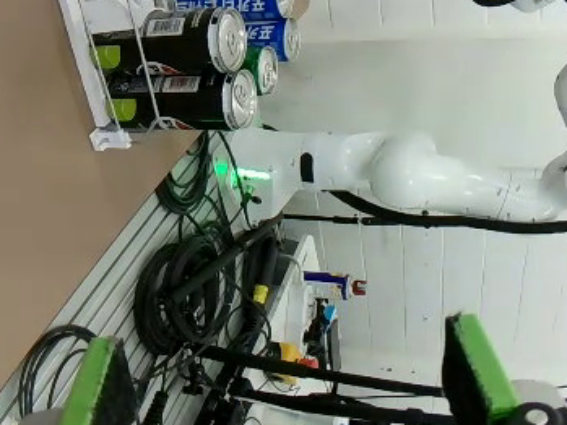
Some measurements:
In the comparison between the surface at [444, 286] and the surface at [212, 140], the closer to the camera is the surface at [212, 140].
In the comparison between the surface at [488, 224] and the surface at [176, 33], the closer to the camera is the surface at [176, 33].
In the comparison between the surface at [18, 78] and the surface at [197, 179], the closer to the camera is the surface at [18, 78].
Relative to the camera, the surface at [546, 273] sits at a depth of 2467mm.
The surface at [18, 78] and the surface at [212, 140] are 639mm apart.
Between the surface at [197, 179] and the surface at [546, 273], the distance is 1989mm.
